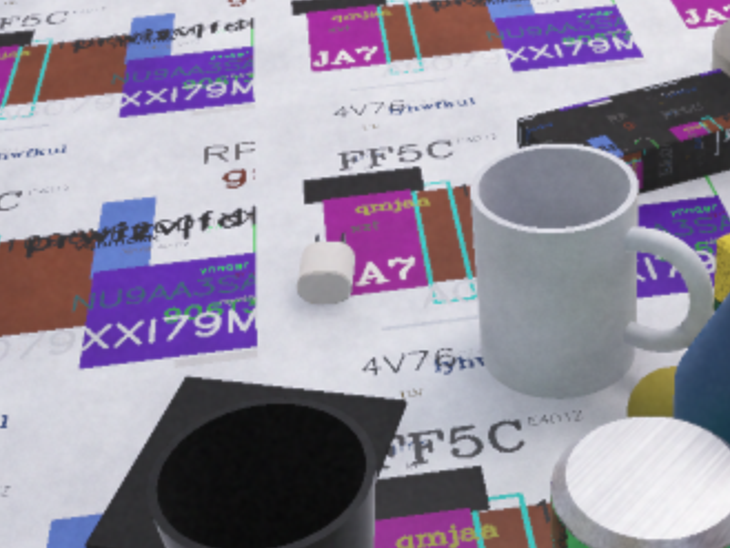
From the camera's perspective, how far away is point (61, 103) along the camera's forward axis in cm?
84.9

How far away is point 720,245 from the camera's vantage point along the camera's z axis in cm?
59.7

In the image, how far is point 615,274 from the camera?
554 millimetres

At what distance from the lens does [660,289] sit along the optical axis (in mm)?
637

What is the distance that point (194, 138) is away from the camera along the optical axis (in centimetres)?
79.7

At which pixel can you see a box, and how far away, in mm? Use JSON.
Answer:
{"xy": [666, 129], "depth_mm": 701}

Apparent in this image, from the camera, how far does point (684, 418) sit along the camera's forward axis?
391mm

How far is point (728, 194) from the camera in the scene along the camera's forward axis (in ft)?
2.28

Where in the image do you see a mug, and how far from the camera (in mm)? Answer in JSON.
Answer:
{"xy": [569, 278], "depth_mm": 546}
